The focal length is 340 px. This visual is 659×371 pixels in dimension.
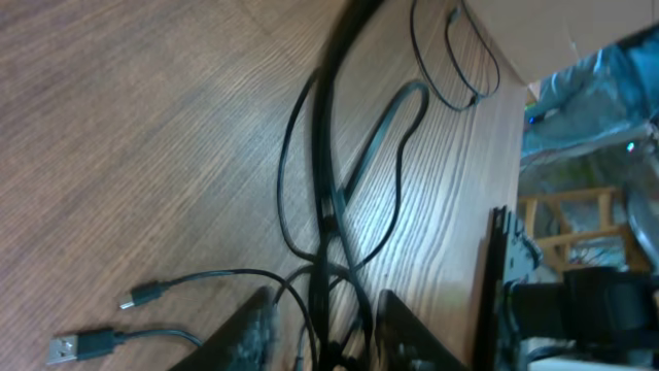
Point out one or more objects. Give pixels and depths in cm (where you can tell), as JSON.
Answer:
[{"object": "wooden table", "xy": [154, 123], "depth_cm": 24.1}, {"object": "small plug", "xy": [139, 299], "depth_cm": 20.5}, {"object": "USB plug", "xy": [78, 345], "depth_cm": 18.2}, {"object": "thin black cables", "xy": [279, 180]}]

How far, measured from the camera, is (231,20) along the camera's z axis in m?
0.306

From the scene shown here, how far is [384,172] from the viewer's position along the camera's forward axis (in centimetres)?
37.6

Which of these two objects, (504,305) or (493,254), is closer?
(504,305)

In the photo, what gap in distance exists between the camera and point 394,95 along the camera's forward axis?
0.428 meters

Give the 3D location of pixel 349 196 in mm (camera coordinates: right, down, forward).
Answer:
(20, 10, 335)

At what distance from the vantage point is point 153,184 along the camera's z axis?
0.753 feet

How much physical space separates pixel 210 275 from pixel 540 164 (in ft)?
8.139

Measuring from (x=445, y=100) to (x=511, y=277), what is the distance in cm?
26.6

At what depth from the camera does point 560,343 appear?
14.99 inches

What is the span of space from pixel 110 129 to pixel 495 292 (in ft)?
1.428

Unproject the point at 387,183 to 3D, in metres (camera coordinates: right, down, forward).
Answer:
(0.065, -0.003, 0.375)

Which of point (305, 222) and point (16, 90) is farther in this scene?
point (305, 222)

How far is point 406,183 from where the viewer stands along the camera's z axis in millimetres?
393

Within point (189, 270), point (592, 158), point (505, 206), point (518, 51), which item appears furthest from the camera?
point (592, 158)

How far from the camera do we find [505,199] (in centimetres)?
53.5

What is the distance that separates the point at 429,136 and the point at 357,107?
0.127 m

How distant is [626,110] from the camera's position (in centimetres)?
170.4
